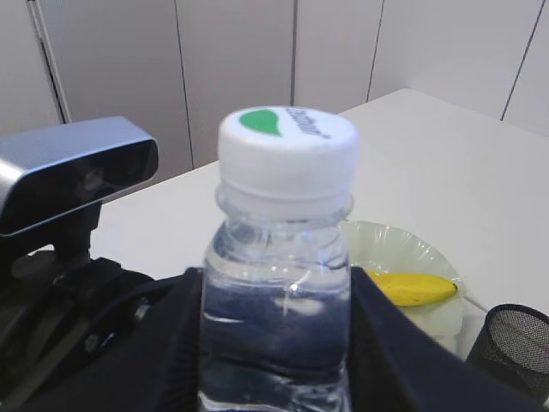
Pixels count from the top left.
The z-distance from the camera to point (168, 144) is 1453 millimeters.
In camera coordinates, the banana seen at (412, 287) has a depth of 551 millimeters.
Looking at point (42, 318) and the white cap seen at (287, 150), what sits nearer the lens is the white cap seen at (287, 150).
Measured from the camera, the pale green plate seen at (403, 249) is 621 millimeters away.
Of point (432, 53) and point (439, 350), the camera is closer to point (439, 350).
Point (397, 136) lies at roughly 1000 millimeters from the camera.
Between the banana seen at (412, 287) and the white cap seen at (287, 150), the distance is 498 millimeters.
